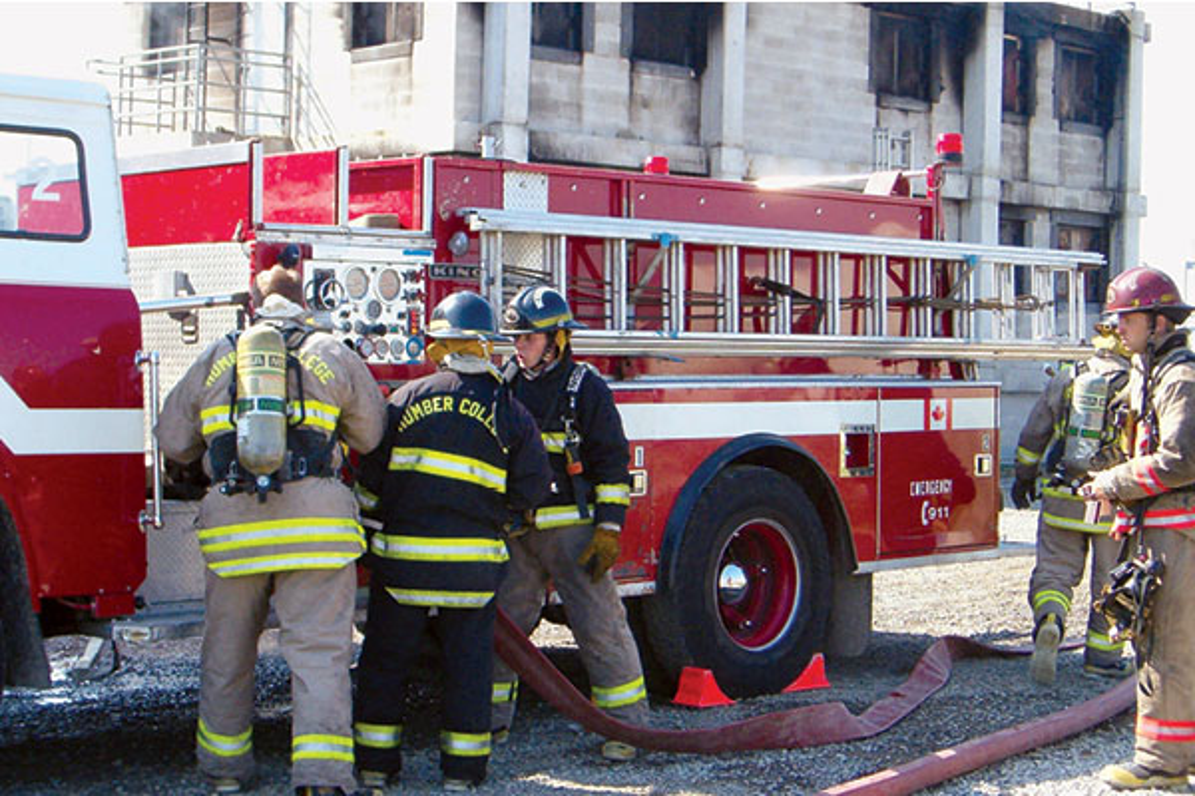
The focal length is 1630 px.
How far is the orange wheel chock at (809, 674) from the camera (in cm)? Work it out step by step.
Edges: (786, 686), (829, 686)
Real size ≈ 20.6 cm
Size in pixels = 829 - 786 = 43 px
Depth = focal length × real size / size in pixels = 1630 × 20.6 / 43 = 780.9 cm
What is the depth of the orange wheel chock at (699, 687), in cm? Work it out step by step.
Edges: (671, 701), (734, 701)
Real size ≈ 27.9 cm
Size in pixels = 734 - 671 = 63 px
Depth = focal length × real size / size in pixels = 1630 × 27.9 / 63 = 721.9 cm
